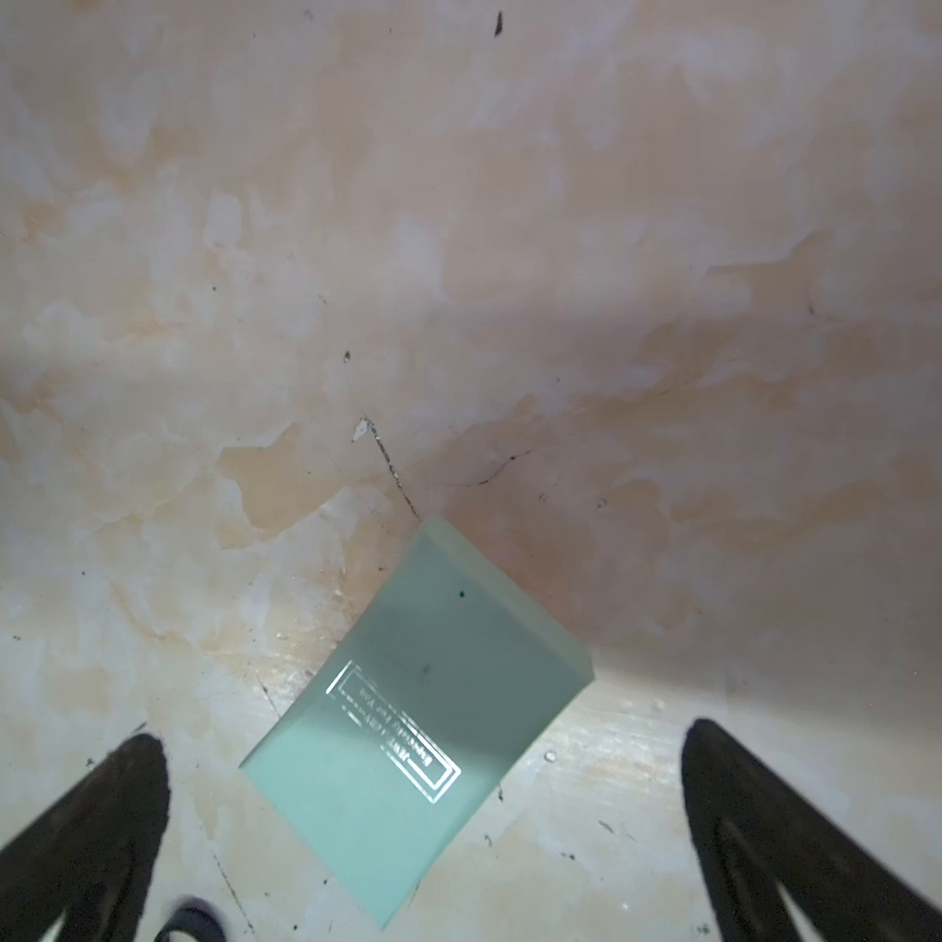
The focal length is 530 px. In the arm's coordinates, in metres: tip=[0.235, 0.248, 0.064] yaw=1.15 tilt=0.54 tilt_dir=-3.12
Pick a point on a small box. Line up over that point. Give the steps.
Small box: pixel (457, 669)
Where the gripper would land: (464, 687)
Error right in the image ~ -0.002 m
Error up in the image ~ 0.004 m
Image right, in the arm's axes = (cos(yaw), sin(yaw)) = (cos(1.15), sin(1.15)) = (0.408, 0.913)
Image up, in the arm's axes = (-sin(yaw), cos(yaw)) = (-0.913, 0.408)
Move = error right * image right + error up * image up = -0.002 * (0.408, 0.913) + 0.004 * (-0.913, 0.408) = (-0.004, 0.000) m
New position = tip + move = (0.235, 0.248) + (-0.004, 0.000) = (0.231, 0.248) m
Length of the move = sqrt((-0.004)**2 + 0.000**2) = 0.004 m
Lined up before the move (within 0.02 m)? 0.004 < 0.02, so yes
